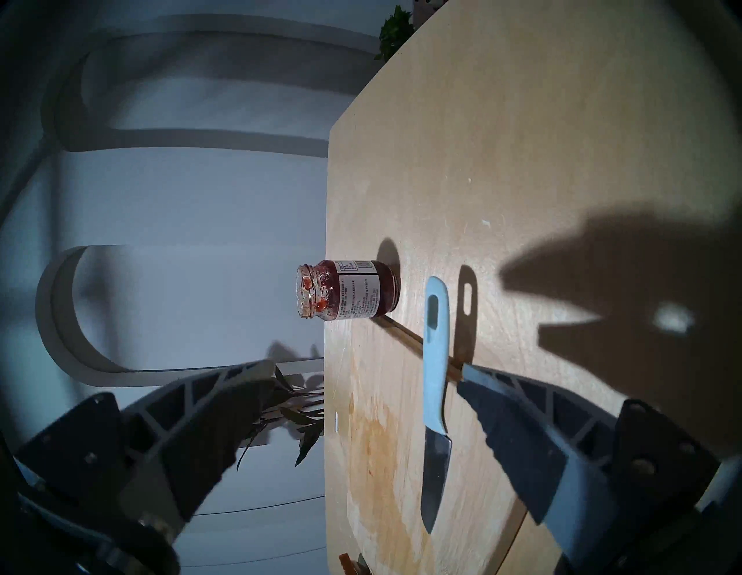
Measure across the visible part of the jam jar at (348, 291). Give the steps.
Actual span ≈ 5.3 cm
Endpoints: (348, 260), (348, 318)
Span in pixels = 318 - 260 = 58 px
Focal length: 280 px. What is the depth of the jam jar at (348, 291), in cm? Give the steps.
Depth = focal length · actual span / span in pixels = 280 · 5.3 / 58 = 25.6 cm
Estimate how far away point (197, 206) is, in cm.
138.0
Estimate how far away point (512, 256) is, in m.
0.148
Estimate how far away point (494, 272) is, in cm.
16.0
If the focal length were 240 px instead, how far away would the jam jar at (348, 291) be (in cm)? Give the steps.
Depth = focal length · actual span / span in pixels = 240 · 5.3 / 58 = 21.9 cm
